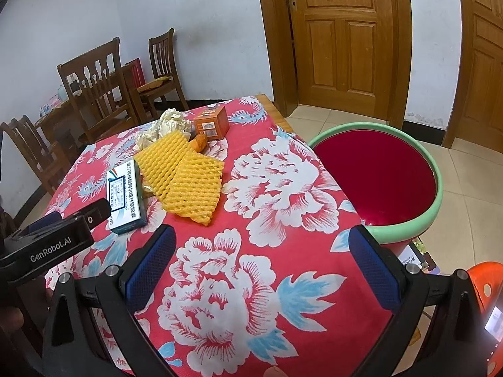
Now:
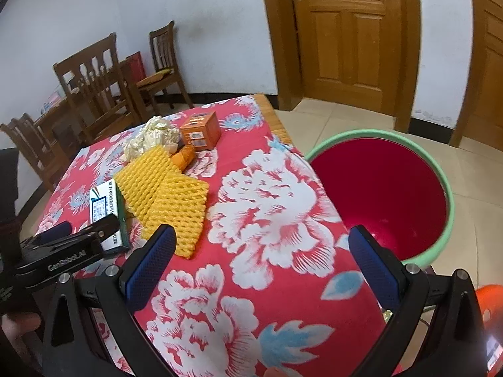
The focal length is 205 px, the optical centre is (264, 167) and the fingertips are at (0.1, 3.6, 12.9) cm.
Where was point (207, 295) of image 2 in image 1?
[225, 255]
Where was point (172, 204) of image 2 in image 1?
[191, 178]
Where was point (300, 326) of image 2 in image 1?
[314, 276]
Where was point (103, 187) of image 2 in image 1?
[121, 167]
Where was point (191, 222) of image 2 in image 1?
[209, 193]
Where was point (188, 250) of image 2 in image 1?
[207, 216]
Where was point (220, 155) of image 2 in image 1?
[229, 143]
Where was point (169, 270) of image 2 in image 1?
[187, 239]
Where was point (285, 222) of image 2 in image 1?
[293, 192]
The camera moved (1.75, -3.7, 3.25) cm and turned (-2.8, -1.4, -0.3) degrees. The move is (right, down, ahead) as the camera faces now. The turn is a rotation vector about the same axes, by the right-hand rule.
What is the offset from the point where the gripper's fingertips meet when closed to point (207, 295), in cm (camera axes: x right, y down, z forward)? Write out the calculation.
Match in image 1: (225, 255)
Lens distortion: too large to triangulate
Estimated depth ≈ 14.6 cm
Right of the camera ≈ -4.9 cm
Down from the camera ≈ 11.0 cm
From the fingertips = (right, down, depth) − fingertips = (-4.9, 11.0, 14.6) − (0.1, 3.6, 12.9) = (-5.0, 7.4, 1.7) cm
Between the fingers? no
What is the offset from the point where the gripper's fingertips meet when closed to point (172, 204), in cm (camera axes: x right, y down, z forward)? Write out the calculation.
Match in image 1: (191, 178)
Lens distortion: too large to triangulate
Estimated depth ≈ 19.0 cm
Right of the camera ≈ -9.3 cm
Down from the camera ≈ 3.8 cm
From the fingertips = (right, down, depth) − fingertips = (-9.3, 3.8, 19.0) − (0.1, 3.6, 12.9) = (-9.4, 0.2, 6.1) cm
Between the fingers? no
